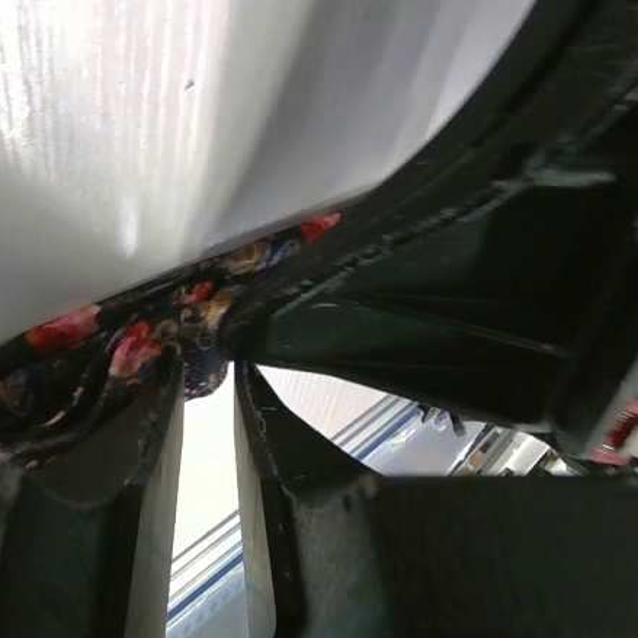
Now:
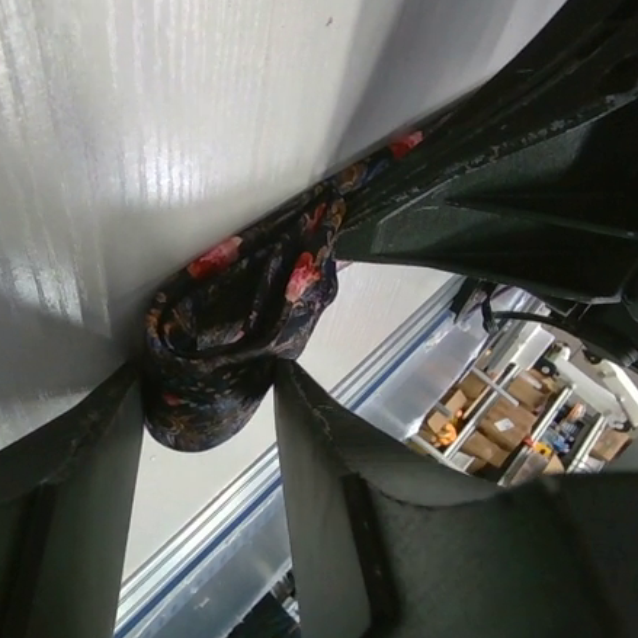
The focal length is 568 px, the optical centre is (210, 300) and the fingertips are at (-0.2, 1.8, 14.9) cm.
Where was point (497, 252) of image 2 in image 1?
[410, 364]
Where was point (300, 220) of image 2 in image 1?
[173, 293]
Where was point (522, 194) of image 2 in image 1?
[426, 295]
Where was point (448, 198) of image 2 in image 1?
[345, 295]
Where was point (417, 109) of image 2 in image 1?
[332, 190]
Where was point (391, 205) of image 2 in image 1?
[282, 299]
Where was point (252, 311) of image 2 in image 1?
[77, 387]
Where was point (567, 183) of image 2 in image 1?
[474, 286]
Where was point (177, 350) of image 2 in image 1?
out of view
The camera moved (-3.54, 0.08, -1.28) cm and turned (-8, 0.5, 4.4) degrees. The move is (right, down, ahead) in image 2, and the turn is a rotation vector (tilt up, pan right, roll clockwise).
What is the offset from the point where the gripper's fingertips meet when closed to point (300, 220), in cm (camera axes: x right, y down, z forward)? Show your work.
Same point in image 1: (173, 293)
Lens distortion: small
Corrected for the turn = (173, 293) rotated by (8, -0.5, -4.4) degrees = (164, 216)
Disparity in x = 164 - 300 = -136 px
Pixels from centre = 164 - 210 = -46 px
Depth = (focal length * move right - pixels from centre * move ahead) / disparity = (568 * (-3.54) - (-46) * (-1.28)) / (-136) = (-2010.72 - 58.88) / (-136) = -2069.6 / (-136) = 15.2 cm
Right of the camera = (x - centre x) * depth / focal length = (300 - 210) * 15.2 / 568 = 2.4 cm
Down from the camera = (y - centre y) * depth / focal length = (220 - 300) * 15.2 / 568 = -2.1 cm
From the fingertips = (right, down, depth) - fingertips = (2.4, -2.1, 15.2) - (-0.2, 1.8, 14.9) = (2.6, -3.9, 0.3) cm
Would the fingertips close on that exact spot? no
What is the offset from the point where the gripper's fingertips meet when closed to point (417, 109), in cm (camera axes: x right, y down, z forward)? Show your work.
Same point in image 1: (332, 190)
Lens distortion: small
Corrected for the turn = (332, 190) rotated by (8, -0.5, -4.4) degrees = (319, 96)
Disparity in x = 319 - 417 = -98 px
Pixels from centre = 319 - 210 = 109 px
Depth = (focal length * move right - pixels from centre * move ahead) / disparity = (568 * (-3.54) - 109 * (-1.28)) / (-98) = (-2010.72 - (-139.52)) / (-98) = -1871.2 / (-98) = 19.1 cm
Right of the camera = (x - centre x) * depth / focal length = (417 - 210) * 19.1 / 568 = 7.0 cm
Down from the camera = (y - centre y) * depth / focal length = (109 - 300) * 19.1 / 568 = -6.4 cm
From the fingertips = (right, down, depth) - fingertips = (7.0, -6.4, 19.1) - (-0.2, 1.8, 14.9) = (7.2, -8.2, 4.2) cm
Would the fingertips close on that exact spot? no
